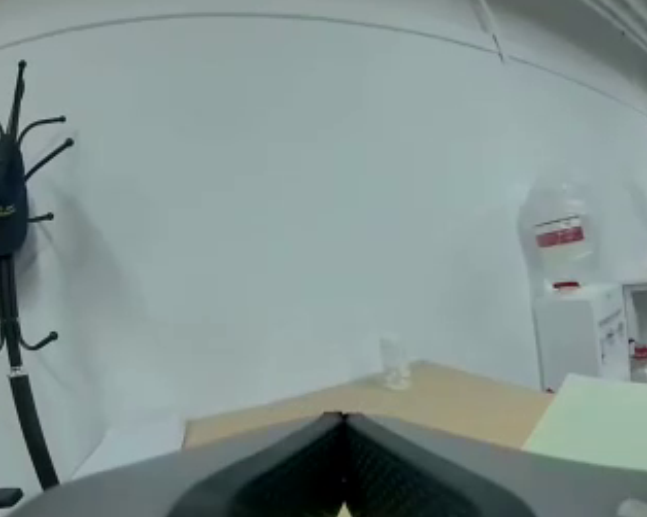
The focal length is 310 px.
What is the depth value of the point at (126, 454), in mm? Close to 540mm.
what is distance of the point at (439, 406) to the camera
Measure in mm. Somewhere near 607mm.
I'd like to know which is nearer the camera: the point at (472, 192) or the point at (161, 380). I'd say the point at (161, 380).
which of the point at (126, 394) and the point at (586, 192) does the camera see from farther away My answer is the point at (586, 192).
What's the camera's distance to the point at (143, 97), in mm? 854mm.
